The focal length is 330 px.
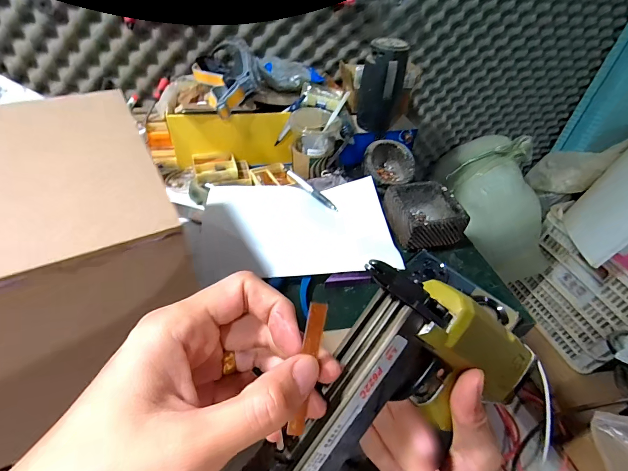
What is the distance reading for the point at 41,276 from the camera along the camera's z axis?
0.671 ft

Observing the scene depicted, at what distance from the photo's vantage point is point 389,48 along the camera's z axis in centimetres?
54.6

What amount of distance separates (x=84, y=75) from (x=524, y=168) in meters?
1.279

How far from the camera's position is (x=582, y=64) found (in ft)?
2.872

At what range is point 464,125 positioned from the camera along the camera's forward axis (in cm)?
94.8

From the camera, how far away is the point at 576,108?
3.136 feet

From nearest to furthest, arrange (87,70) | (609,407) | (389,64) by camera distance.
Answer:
1. (389,64)
2. (87,70)
3. (609,407)

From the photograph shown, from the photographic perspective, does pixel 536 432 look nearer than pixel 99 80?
No

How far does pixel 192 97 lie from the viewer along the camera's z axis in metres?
0.649

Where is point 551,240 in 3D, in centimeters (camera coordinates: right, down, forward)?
(77.8, 1.7, 108.5)

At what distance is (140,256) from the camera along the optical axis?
0.241m

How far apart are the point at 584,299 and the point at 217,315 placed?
127.4 cm

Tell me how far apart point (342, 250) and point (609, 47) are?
0.910 m

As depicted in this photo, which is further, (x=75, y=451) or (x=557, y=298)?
(x=557, y=298)

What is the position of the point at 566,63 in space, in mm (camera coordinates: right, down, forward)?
(658, -449, 863)

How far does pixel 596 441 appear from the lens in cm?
77.5

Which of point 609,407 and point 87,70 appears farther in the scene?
point 609,407

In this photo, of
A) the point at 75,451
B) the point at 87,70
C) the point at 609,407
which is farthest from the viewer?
the point at 609,407

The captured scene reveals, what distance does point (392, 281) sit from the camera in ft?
0.506

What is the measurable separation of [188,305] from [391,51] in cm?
54.2

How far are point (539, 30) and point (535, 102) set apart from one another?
0.711 feet

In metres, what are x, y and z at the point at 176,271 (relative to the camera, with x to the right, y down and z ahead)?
(-0.109, 0.028, 0.262)

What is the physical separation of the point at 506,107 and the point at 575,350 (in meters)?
0.817
